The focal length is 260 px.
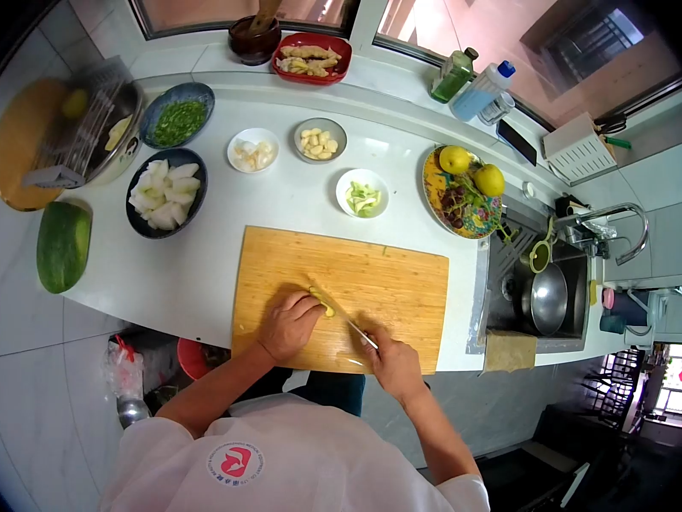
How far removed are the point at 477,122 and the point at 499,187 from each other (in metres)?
0.180

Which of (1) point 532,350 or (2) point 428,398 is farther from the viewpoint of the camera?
(1) point 532,350

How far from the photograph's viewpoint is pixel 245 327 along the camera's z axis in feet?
1.564

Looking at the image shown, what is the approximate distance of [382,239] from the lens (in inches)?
21.94

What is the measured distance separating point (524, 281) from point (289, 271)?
0.945 metres

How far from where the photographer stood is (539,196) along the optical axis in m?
0.701

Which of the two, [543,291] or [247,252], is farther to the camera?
[543,291]

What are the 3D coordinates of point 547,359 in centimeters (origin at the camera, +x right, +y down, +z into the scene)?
(71.8, 34.5, 64.1)

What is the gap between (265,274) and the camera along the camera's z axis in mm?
496

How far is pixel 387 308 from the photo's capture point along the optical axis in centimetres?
53.4

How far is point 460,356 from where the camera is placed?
1.920ft

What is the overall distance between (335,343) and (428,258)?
27.9cm

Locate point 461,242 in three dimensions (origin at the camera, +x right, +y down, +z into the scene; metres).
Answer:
(0.299, -0.035, 0.603)

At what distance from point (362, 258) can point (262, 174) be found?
29.2 centimetres

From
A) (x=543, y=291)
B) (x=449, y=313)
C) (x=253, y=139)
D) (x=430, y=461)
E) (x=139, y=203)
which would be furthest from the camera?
(x=543, y=291)

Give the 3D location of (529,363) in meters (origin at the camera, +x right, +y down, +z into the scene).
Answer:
(0.628, 0.344, 0.643)

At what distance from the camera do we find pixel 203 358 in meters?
1.143

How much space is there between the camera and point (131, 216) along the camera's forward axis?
0.419 metres

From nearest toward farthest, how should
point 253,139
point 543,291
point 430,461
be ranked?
point 430,461, point 253,139, point 543,291

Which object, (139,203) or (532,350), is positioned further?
(532,350)

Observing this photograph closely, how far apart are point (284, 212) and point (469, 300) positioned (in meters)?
0.493

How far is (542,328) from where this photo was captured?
812 mm

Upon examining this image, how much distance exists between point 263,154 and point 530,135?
78.5 centimetres
